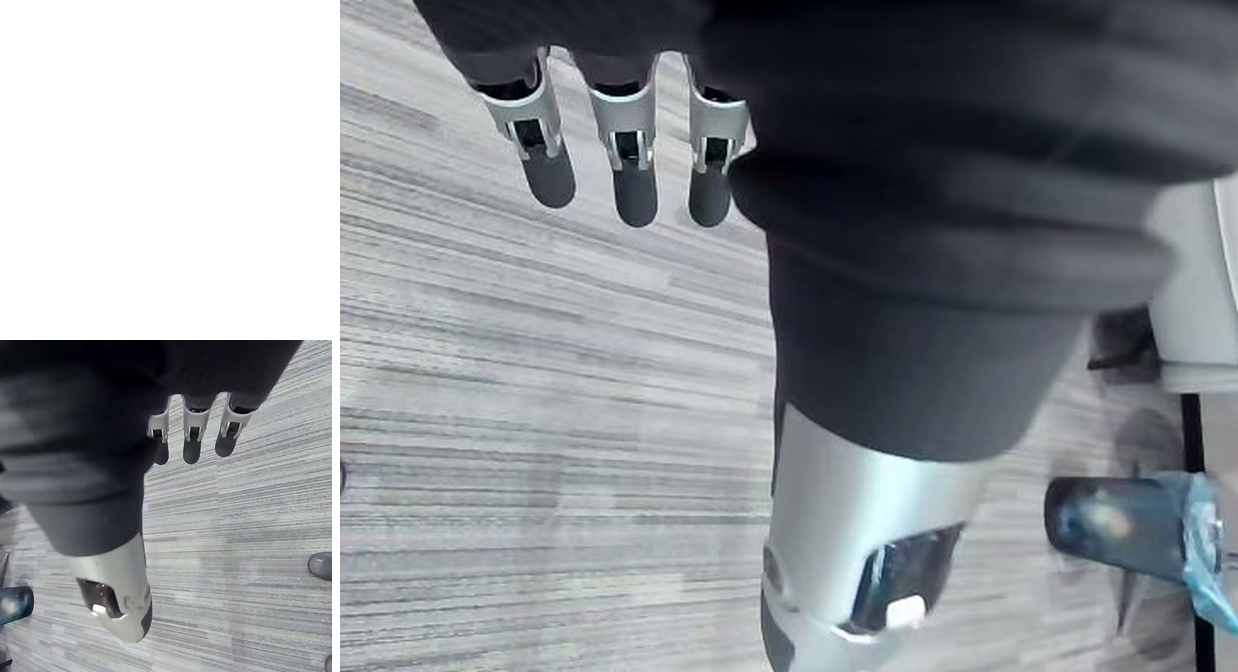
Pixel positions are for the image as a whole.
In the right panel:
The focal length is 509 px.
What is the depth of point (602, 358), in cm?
61.4
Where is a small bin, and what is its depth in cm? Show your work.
Position in the image: (1133, 524)
Opposite edges: (1137, 573), (1186, 473)
Size in pixels = sqrt((1186 - 1137)^2 + (573 - 473)^2) = 111 px
Physical size ≈ 23.7 cm
Depth = focal length * physical size / size in pixels = 509 * 23.7 / 111 = 108.7 cm
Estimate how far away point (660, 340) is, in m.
0.657
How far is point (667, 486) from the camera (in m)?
0.638
